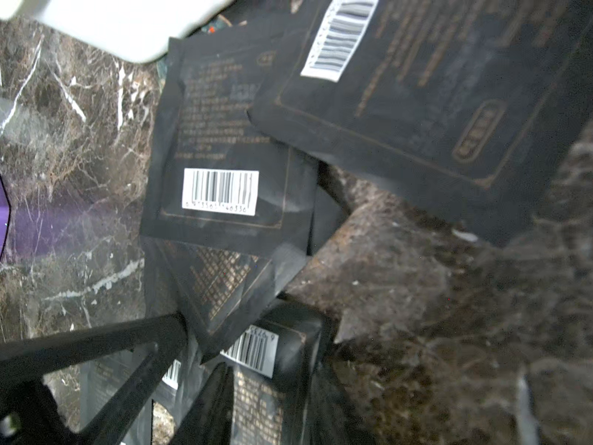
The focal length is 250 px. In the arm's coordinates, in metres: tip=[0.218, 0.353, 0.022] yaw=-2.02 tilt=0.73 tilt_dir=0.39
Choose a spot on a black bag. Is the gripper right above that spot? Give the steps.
Black bag: at (444, 96)
Going straight down, the gripper lands at: (276, 364)
Offset right in the picture ≈ 0.054 m
Offset up in the picture ≈ 0.083 m
Picture right, in the arm's axes = (cos(yaw), sin(yaw)) = (cos(-2.02), sin(-2.02)) = (-0.434, -0.901)
Picture up, in the arm's axes = (-sin(yaw), cos(yaw)) = (0.901, -0.434)
Move = offset right × picture right + offset up × picture up = 0.054 × (-0.434, -0.901) + 0.083 × (0.901, -0.434) = (0.051, -0.085) m
Target = tip + move = (0.218, 0.353) + (0.051, -0.085) = (0.269, 0.268) m
Distance to move = √(0.051² + (-0.085)²) = 0.099 m
Lined up (within 0.02 m)? 0.099 ≥ 0.02, so no
